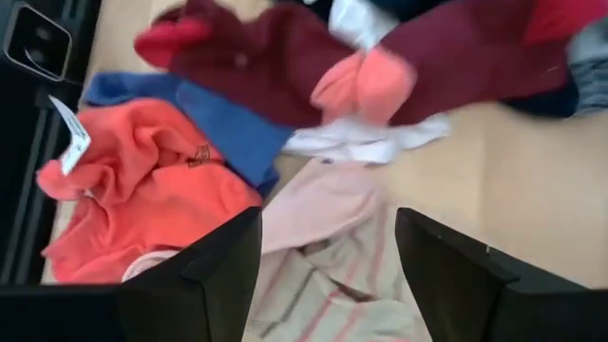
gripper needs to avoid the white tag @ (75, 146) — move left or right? right
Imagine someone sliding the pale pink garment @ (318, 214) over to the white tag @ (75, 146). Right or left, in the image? left
